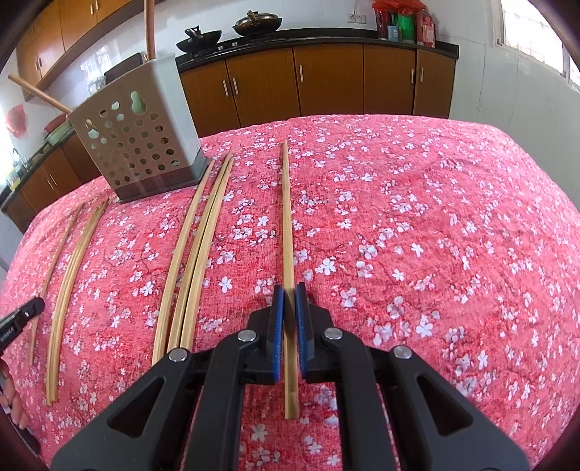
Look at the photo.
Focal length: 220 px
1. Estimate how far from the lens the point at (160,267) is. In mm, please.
154 mm
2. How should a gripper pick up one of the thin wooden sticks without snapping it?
Grip gently near its middle
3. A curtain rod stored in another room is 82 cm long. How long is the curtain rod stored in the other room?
82 cm
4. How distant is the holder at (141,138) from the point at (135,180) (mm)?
59 mm
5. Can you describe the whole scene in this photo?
Several thin wooden sticks lie on a surface with a pink and white floral pattern, next to a perforated grey container. A dark gripper reaches in from the bottom of the view. Behind the surface are brown cabinets with a dark countertop holding pans and other kitchen items.
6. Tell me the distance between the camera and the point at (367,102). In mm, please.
1190 mm
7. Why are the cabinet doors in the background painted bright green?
The cabinet doors are not green; they are brown.
